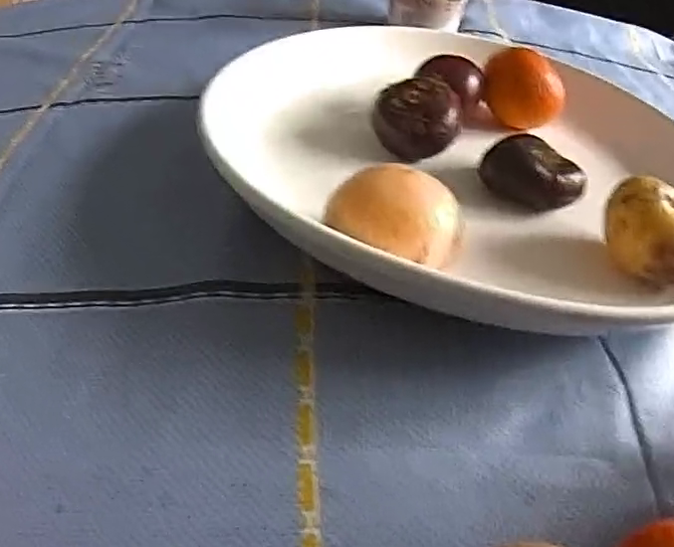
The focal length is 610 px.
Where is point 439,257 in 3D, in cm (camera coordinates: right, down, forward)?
(3.2, -0.6, 19.4)

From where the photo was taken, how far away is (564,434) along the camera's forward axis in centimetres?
17.5

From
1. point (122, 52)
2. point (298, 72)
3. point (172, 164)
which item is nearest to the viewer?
point (172, 164)

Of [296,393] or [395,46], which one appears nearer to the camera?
[296,393]

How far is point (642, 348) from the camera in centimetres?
20.7

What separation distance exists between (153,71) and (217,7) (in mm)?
142

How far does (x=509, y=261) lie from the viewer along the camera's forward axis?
226mm

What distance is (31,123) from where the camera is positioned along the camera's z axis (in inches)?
12.23

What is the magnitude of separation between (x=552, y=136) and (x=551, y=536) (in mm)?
238

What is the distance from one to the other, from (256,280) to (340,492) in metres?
0.088

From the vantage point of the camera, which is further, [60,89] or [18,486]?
[60,89]

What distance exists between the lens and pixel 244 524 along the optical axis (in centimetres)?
14.7

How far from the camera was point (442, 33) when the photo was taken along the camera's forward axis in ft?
1.166

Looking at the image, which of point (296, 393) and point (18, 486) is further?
point (296, 393)

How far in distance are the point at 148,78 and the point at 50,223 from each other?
153 millimetres

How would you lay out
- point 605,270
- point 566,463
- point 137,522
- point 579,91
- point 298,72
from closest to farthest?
point 137,522 < point 566,463 < point 605,270 < point 298,72 < point 579,91

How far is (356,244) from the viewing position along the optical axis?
0.575 feet

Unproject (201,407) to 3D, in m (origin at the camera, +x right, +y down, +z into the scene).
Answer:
(-0.040, 0.038, 0.174)

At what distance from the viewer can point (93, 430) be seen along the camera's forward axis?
0.166 m

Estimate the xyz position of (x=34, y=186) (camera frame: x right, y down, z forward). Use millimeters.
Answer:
(-140, -48, 261)

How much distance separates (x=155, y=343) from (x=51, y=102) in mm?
220

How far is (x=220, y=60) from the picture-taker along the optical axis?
380 mm

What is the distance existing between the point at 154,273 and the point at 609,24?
0.546 metres
